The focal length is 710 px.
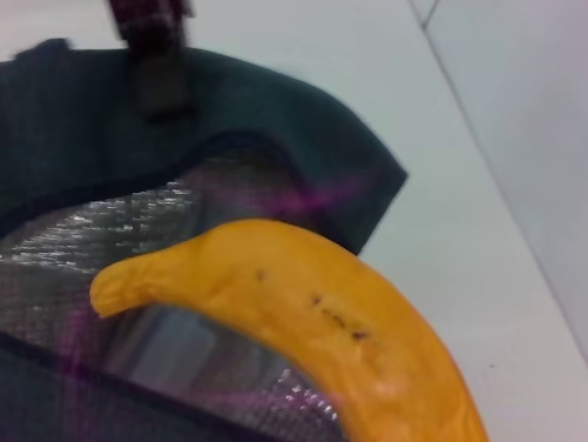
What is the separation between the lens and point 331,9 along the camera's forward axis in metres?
0.730

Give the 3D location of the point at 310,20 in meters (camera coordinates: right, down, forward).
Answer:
(0.016, -0.201, 0.712)

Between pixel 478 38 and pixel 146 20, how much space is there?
1.303 ft

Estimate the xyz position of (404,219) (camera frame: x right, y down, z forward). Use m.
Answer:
(0.088, -0.001, 0.568)

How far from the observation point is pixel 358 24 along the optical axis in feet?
2.328

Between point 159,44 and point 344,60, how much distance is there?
0.438 meters

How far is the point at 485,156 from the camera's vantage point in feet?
1.966

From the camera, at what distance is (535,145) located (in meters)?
0.533

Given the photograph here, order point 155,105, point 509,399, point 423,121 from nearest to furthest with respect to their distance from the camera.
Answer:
point 155,105 → point 509,399 → point 423,121

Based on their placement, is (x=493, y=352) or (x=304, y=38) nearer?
(x=493, y=352)

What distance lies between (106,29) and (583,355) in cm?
46.3

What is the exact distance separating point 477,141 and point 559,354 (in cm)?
19.3

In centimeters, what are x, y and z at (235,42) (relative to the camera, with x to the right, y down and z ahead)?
(-5.5, -16.5, 65.8)

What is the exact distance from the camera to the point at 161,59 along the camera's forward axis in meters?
0.255

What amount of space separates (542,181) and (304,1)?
0.328m

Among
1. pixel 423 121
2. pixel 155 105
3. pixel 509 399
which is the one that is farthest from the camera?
pixel 423 121

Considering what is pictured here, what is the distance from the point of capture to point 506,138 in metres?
0.564

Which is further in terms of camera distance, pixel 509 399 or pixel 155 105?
pixel 509 399

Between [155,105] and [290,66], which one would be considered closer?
[155,105]

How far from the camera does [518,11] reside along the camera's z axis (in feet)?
1.751

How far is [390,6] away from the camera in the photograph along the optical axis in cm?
72.7

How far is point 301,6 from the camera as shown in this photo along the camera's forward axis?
0.723 meters

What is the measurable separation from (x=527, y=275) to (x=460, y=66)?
186 mm
